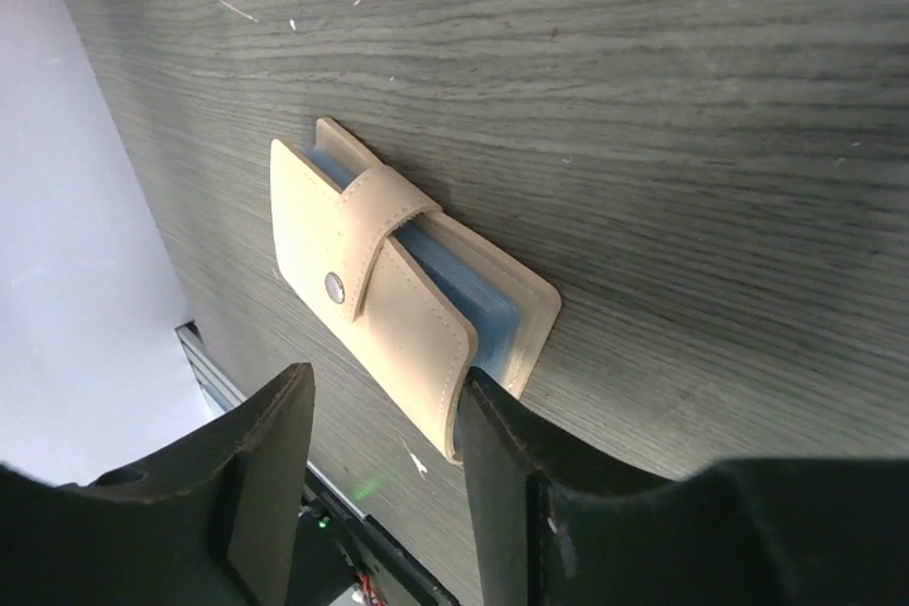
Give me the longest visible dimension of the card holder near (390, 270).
I'd say 108 mm.
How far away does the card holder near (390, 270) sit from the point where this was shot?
Roughly 147 mm from the viewpoint.
